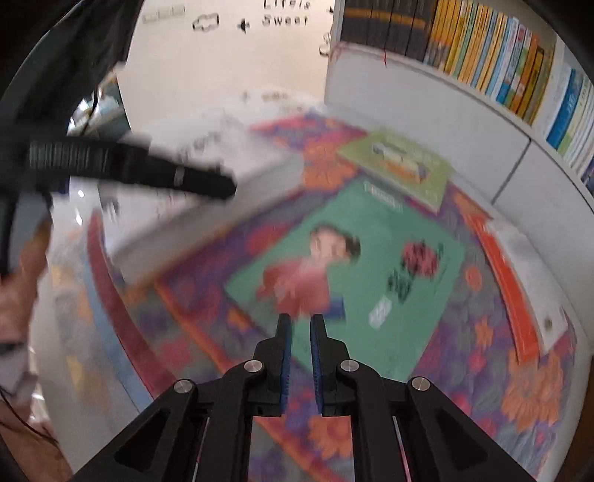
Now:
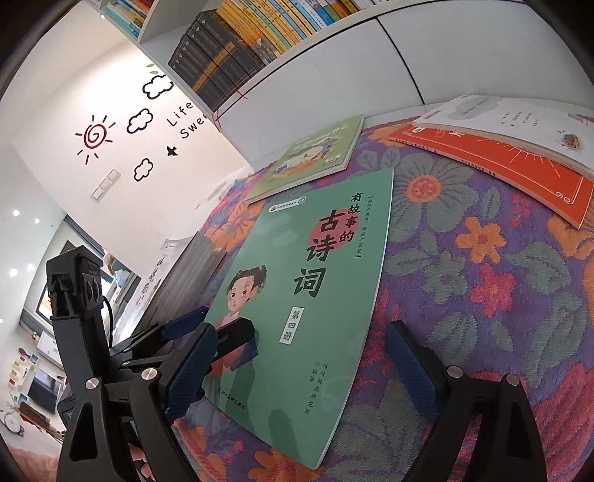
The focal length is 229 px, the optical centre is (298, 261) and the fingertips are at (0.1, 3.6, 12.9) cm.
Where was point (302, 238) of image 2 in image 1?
[396, 243]
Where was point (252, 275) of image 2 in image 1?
[344, 238]
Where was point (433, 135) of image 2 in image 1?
[492, 245]
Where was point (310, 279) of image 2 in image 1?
[399, 285]
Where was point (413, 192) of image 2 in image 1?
[468, 276]
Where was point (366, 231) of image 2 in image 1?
[441, 281]
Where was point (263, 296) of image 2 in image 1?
[356, 270]
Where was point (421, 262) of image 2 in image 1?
[458, 323]
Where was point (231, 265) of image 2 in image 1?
[316, 208]
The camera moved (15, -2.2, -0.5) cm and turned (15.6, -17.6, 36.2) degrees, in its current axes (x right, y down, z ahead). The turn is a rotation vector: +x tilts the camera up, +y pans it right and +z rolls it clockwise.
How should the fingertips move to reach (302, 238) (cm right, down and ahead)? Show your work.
Match in image 1: (396, 243)
Lens distortion: small
With the camera's turn undone = (396, 243) rotated by (-15.6, 17.6, -36.2) degrees = (470, 216)
Shift in x = 470 - 302 = 168 px
Pixels from centre = 470 - 298 = 172 px
Depth = (focal length × move right - pixels from centre × move ahead) / shift = (229 × 15 - 172 × (-0.5)) / 168 = (3435 - (-86)) / 168 = 3521 / 168 = 21.0 cm
Right of the camera = (x - centre x) × depth / focal length = (302 - 298) × 21.0 / 229 = 0.4 cm
Down from the camera = (y - centre y) × depth / focal length = (238 - 261) × 21.0 / 229 = -2.1 cm
Offset = (right, down, depth) - fingertips = (0.4, -2.1, 21.0) - (0.1, 3.6, 12.9) = (0.3, -5.7, 8.1) cm
If I closed now, would that point be between the fingertips? no
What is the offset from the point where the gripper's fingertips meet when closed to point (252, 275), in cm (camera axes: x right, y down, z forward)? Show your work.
Match in image 1: (344, 238)
Lens distortion: small
With the camera's turn undone = (344, 238) rotated by (-15.6, 17.6, -36.2) degrees = (413, 249)
Shift in x = 413 - 252 = 161 px
Pixels from centre = 413 - 298 = 115 px
Depth = (focal length × move right - pixels from centre × move ahead) / shift = (229 × 15 - 115 × (-0.5)) / 161 = (3435 - (-57.5)) / 161 = 3492.5 / 161 = 21.7 cm
Right of the camera = (x - centre x) × depth / focal length = (252 - 298) × 21.7 / 229 = -4.4 cm
Down from the camera = (y - centre y) × depth / focal length = (275 - 261) × 21.7 / 229 = 1.3 cm
Offset = (right, down, depth) - fingertips = (-4.4, 1.3, 21.7) - (0.1, 3.6, 12.9) = (-4.5, -2.3, 8.8) cm
If I closed now, would that point be between the fingertips? no
